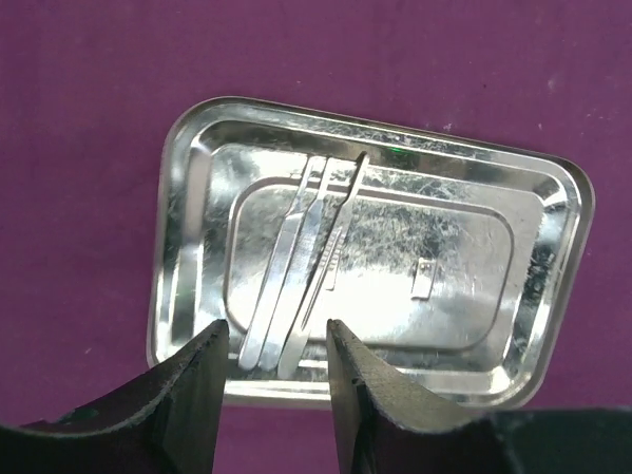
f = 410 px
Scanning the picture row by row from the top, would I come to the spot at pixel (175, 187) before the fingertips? Yes.
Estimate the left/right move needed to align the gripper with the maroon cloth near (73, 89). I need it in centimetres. Left 10.2 centimetres.
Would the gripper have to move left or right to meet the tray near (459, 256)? Right.
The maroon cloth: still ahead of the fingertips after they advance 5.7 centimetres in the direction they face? Yes.
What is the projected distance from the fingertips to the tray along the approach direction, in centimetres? ~8.4 centimetres.
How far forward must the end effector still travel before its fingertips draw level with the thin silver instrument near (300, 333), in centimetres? ~4.7 centimetres.
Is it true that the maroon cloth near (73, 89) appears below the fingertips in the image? No.
